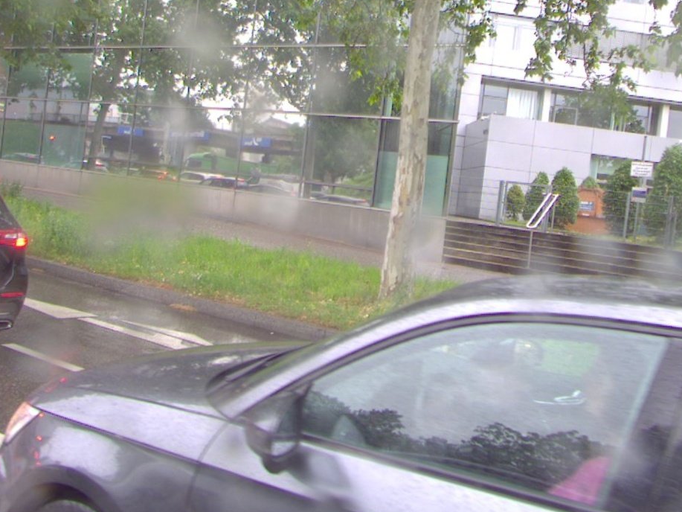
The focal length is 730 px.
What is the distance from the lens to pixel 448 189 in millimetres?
19268

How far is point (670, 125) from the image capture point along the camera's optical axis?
157ft

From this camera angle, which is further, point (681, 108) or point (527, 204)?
point (681, 108)

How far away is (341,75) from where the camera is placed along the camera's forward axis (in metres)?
32.2

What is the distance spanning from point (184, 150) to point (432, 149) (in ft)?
53.8

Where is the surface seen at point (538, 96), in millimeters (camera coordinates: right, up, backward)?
(12222, 9502, -44576)

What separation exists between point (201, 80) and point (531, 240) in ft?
69.7

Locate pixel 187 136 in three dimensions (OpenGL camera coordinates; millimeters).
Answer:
(-5153, 3875, -24635)

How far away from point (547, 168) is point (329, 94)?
1402 centimetres

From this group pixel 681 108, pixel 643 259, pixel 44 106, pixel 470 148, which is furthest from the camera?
pixel 681 108

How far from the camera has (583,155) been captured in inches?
1470

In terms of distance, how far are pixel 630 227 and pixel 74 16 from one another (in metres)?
17.7

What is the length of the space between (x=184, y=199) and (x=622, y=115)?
53.9ft

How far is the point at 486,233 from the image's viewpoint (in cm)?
1989

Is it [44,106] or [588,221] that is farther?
[588,221]

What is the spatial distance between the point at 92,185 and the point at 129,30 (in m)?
10.6

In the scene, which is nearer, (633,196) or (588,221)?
(633,196)

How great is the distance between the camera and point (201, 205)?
24.3 metres

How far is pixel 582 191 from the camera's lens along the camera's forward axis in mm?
32416

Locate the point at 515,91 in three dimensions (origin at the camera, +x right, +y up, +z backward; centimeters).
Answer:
(1074, 969, -4424)

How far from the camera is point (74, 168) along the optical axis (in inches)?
1106

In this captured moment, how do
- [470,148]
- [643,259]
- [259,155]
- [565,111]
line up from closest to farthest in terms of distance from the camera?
[643,259] < [259,155] < [470,148] < [565,111]

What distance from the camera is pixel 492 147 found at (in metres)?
37.1
